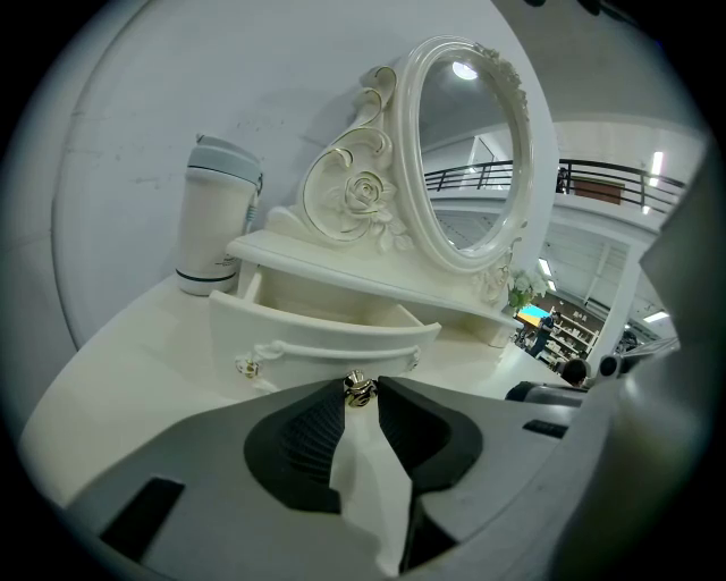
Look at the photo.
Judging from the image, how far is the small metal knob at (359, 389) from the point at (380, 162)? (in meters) 0.298
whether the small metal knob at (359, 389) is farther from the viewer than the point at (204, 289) No.
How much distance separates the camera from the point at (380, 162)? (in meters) 0.233
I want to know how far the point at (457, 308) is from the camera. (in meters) 0.244
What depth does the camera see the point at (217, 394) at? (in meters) 0.089
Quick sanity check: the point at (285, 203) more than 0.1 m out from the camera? Yes.
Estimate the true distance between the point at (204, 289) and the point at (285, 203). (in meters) 0.180
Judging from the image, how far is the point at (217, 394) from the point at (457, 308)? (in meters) 0.299
